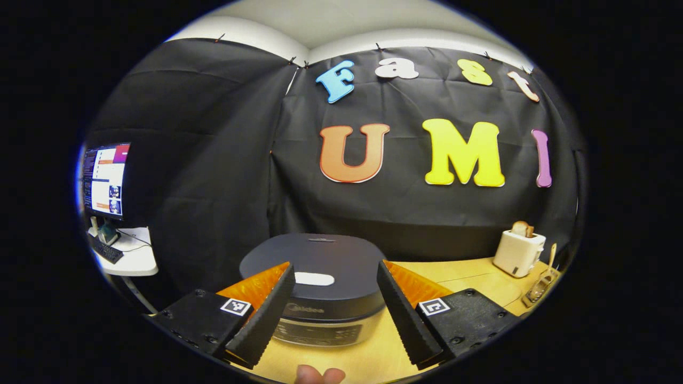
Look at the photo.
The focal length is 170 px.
> Which is farther away in this picture, point x=363, y=96 or point x=457, y=277?
point x=363, y=96
> What's the distance to point x=316, y=160 from the camera position?
749 mm
> Check which of point x=311, y=172 and point x=336, y=302 is farther from the camera.
point x=311, y=172
